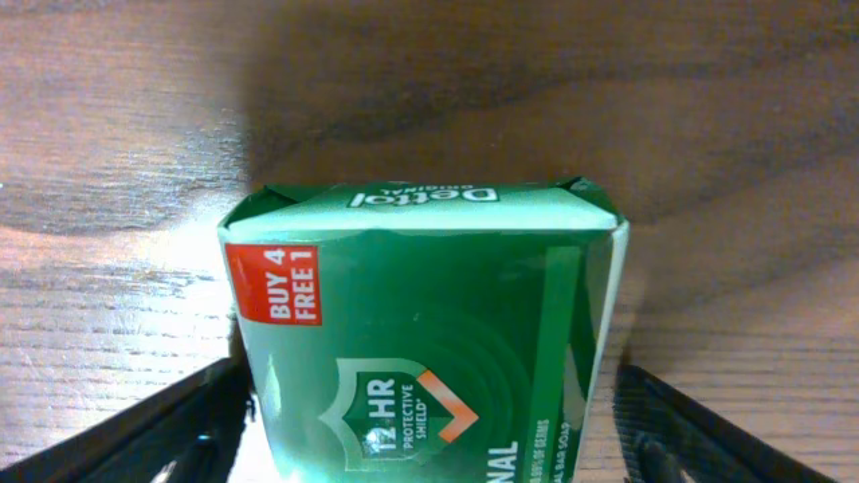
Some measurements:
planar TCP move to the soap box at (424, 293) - right: 0.000 m and up: 0.041 m
